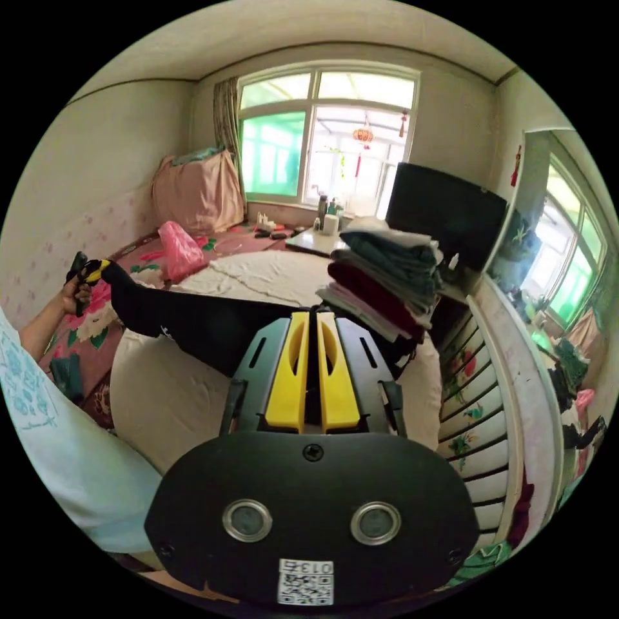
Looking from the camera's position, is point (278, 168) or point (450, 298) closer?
point (450, 298)

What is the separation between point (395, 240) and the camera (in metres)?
0.382

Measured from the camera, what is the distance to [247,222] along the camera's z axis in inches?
65.30

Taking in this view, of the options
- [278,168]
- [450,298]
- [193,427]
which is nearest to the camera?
[193,427]

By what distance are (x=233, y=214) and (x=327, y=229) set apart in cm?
96.7

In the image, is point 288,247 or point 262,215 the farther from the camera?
point 262,215

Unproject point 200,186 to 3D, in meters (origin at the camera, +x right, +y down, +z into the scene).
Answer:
(-0.981, -1.149, 1.181)

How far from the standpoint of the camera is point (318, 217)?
132.5cm

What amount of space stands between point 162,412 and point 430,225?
5.159ft

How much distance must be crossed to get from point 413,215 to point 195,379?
1458 millimetres

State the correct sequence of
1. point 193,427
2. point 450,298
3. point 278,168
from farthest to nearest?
point 278,168 > point 450,298 > point 193,427

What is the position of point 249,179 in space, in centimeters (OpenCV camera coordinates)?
(-64.6, -143.9, 153.5)

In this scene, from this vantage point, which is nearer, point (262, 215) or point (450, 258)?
point (450, 258)

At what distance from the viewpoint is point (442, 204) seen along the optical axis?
2.736 feet

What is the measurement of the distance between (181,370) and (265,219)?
139.2 cm

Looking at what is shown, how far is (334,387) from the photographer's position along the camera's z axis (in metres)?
0.071

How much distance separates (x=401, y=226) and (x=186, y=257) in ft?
4.649

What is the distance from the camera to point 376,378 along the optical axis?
74 millimetres

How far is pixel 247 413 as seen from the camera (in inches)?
2.37

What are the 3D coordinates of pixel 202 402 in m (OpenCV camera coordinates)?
(-0.271, 0.214, 0.377)

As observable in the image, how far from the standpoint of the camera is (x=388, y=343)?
46.4 centimetres

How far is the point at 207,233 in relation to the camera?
4.565 ft

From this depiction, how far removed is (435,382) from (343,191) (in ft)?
13.412
